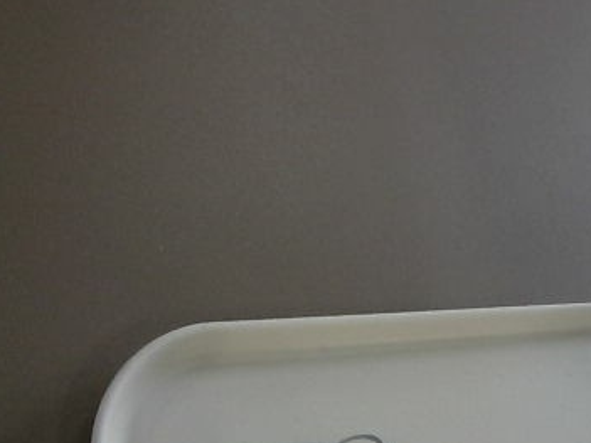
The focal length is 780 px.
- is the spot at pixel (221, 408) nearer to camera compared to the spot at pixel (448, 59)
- Yes.
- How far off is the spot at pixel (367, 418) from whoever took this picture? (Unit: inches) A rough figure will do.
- About 10 inches.
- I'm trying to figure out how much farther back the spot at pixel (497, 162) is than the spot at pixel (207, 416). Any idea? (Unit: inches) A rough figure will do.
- About 3 inches.
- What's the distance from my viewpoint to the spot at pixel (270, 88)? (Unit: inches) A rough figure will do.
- About 11 inches.
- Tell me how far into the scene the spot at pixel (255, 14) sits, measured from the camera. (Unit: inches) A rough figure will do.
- About 12 inches.
